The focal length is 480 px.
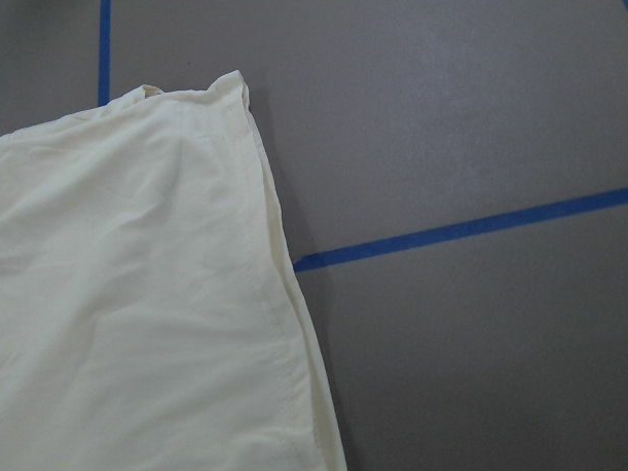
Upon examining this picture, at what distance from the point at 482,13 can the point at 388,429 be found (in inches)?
11.55

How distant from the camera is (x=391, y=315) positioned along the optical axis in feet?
0.930

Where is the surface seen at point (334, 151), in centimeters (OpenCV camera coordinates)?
(1.4, -5.8, 32.9)

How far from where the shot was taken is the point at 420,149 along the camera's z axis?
12.48 inches

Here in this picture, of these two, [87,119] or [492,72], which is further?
[87,119]

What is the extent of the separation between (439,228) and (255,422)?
0.159 meters

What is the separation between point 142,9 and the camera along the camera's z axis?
0.413m

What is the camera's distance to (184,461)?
0.273 meters

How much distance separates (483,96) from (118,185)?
10.45 inches

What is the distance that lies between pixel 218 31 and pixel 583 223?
1.004 feet

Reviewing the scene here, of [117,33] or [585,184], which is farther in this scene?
[117,33]

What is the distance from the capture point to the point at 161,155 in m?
0.353

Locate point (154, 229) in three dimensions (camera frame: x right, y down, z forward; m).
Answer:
(-0.109, -0.004, 0.326)

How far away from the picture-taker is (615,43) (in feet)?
1.039

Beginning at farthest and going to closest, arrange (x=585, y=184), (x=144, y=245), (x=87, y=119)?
(x=87, y=119)
(x=144, y=245)
(x=585, y=184)

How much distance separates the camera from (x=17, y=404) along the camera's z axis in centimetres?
30.4

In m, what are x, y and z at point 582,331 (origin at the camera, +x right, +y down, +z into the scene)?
(0.148, 0.053, 0.261)

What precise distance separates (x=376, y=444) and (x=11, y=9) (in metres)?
0.492

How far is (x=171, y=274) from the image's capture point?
31.1 cm

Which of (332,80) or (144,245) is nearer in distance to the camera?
(144,245)

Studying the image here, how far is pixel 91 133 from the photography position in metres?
0.370

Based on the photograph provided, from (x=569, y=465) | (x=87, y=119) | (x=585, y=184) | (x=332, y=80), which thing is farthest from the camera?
(x=87, y=119)

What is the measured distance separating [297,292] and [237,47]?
210mm
